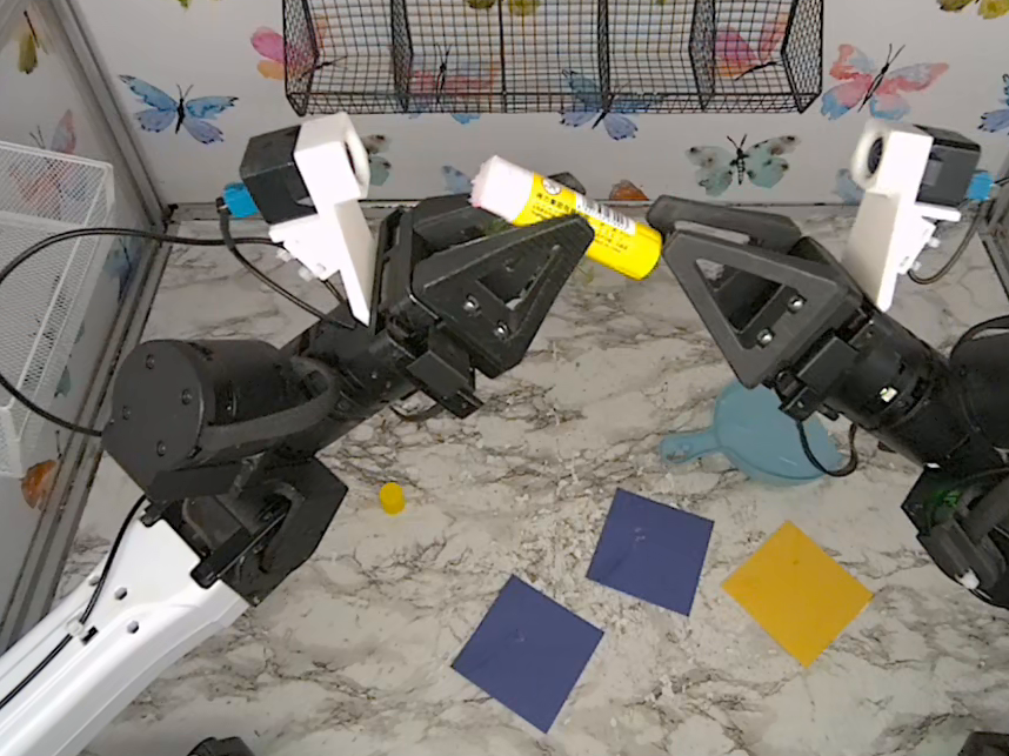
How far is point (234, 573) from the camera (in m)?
0.444
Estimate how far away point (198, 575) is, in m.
0.438
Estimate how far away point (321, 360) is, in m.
0.430
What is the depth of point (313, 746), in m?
0.813
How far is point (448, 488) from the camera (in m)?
0.975
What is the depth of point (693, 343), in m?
1.103
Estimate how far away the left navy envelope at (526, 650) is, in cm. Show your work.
Physical size ≈ 11.0 cm
Opposite edges: (478, 618), (574, 682)
Size in pixels = sqrt((574 - 478)^2 + (682 - 618)^2) = 115 px
Focal length ≈ 890 px
Distance = focal length * physical size / size in pixels = 890 * 11.0 / 115 = 85.1 cm
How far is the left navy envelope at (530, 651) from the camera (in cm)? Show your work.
Physical size ≈ 10.7 cm
Opposite edges: (498, 699), (562, 603)
Size in pixels = sqrt((562 - 498)^2 + (699 - 603)^2) = 115 px
Distance = focal length * physical size / size in pixels = 890 * 10.7 / 115 = 82.8 cm
